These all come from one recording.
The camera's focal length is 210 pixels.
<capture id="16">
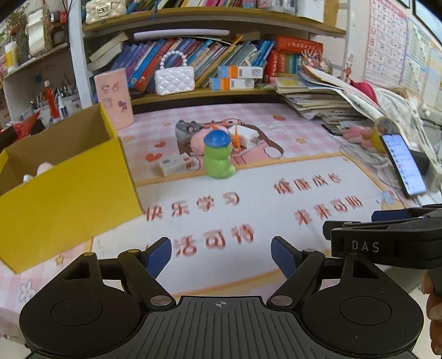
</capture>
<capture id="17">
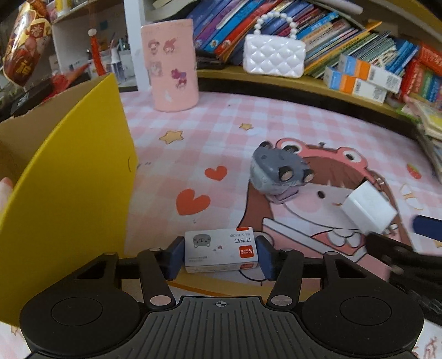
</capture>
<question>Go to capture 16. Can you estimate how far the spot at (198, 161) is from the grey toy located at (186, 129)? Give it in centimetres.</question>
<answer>approx. 7 cm</answer>
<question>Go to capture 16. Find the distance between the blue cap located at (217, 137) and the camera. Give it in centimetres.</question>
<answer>approx. 29 cm</answer>
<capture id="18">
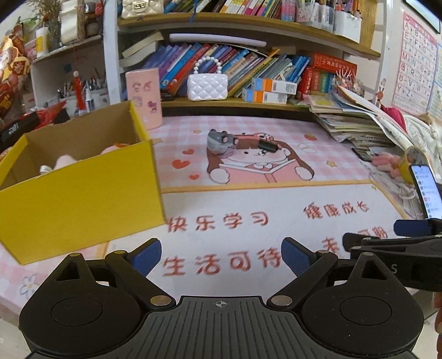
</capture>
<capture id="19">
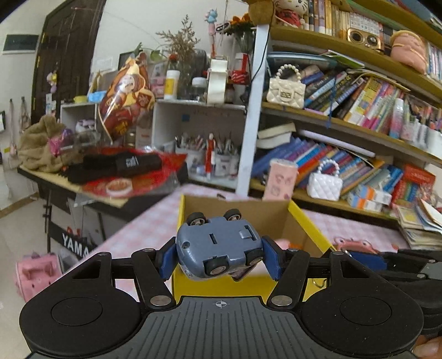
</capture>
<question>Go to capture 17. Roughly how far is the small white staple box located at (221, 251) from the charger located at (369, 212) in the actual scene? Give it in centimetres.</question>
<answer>approx. 14 cm</answer>
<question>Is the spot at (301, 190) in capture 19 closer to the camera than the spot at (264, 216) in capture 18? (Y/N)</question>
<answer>N</answer>
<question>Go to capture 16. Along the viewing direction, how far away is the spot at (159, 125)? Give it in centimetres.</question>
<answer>approx. 49 cm</answer>
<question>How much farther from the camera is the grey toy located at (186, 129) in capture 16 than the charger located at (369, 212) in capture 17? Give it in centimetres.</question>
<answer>21 cm</answer>
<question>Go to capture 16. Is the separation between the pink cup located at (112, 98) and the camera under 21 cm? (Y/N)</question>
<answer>N</answer>
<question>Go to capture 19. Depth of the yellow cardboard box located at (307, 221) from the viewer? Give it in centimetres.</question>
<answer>approx. 36 cm</answer>
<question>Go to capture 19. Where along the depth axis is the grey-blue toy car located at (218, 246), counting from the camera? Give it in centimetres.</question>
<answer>approx. 12 cm</answer>
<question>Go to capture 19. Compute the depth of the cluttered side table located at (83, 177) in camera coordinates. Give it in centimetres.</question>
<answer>approx. 60 cm</answer>
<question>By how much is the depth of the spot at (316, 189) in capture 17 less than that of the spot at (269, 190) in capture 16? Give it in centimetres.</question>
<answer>10 cm</answer>
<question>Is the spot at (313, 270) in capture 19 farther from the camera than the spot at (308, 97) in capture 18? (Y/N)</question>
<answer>N</answer>
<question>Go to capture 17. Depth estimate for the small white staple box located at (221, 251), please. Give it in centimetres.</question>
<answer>approx. 15 cm</answer>
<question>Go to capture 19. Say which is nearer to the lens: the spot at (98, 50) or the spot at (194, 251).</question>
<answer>the spot at (194, 251)</answer>
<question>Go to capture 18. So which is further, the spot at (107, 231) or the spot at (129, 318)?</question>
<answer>the spot at (107, 231)</answer>
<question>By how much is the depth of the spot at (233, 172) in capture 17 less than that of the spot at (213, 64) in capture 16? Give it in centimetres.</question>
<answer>37 cm</answer>
